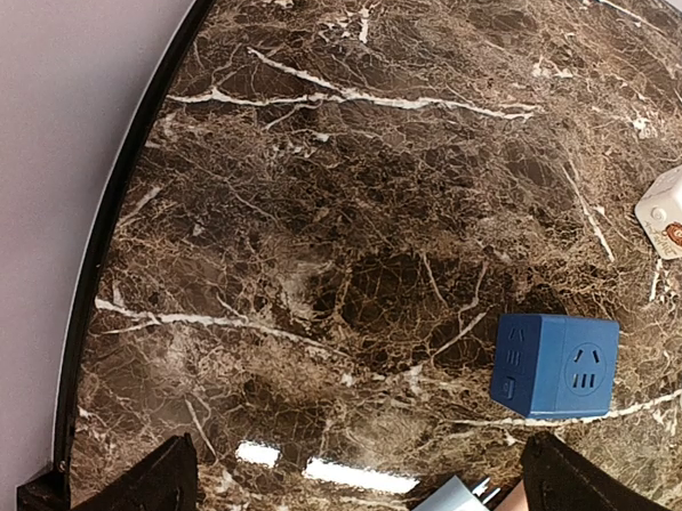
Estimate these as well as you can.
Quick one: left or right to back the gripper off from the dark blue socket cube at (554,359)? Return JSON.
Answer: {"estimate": "left"}
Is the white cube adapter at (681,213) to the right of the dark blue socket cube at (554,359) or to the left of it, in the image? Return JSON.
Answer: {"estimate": "right"}
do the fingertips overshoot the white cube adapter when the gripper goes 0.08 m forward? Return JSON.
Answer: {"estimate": false}
